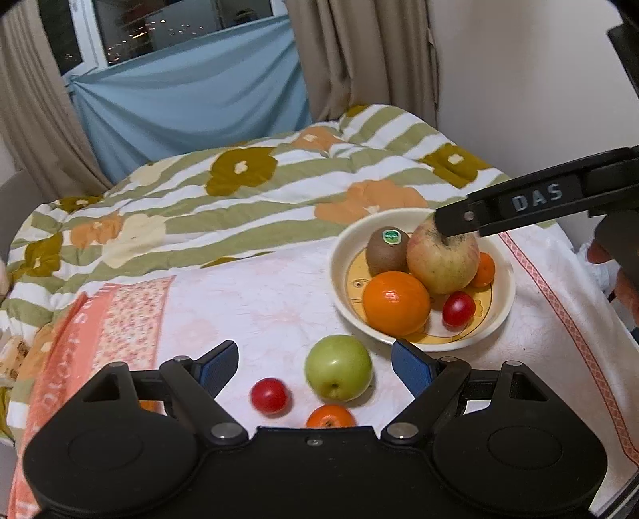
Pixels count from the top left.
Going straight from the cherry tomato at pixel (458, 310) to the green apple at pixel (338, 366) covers 12.6cm.
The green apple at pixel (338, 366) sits 21.5cm from the camera.
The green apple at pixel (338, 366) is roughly 5.2cm across.
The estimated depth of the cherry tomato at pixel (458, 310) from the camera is 25.2cm.
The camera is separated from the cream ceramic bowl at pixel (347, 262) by 33.5cm.
